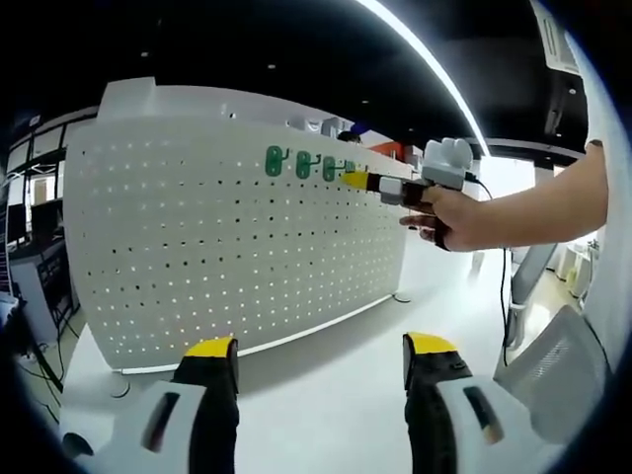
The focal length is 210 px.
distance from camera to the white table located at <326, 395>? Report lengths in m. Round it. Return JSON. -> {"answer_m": 0.24}
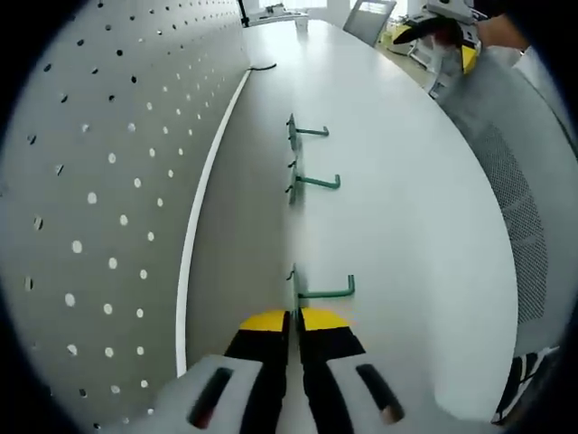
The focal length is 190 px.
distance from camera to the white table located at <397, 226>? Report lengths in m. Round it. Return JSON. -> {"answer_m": 0.14}
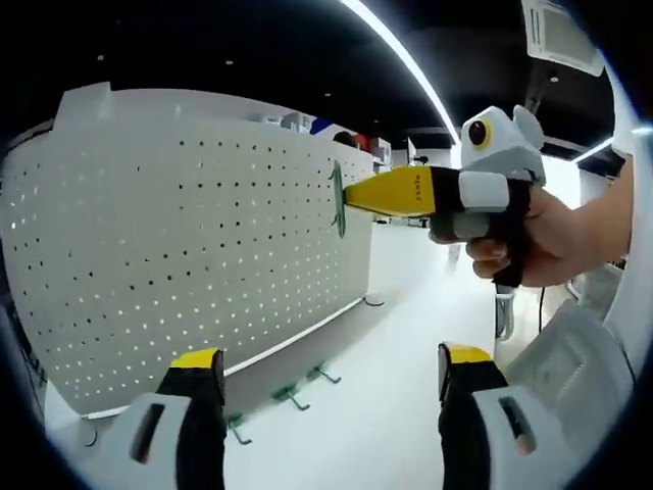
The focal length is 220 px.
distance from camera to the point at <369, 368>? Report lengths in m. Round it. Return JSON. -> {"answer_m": 0.31}
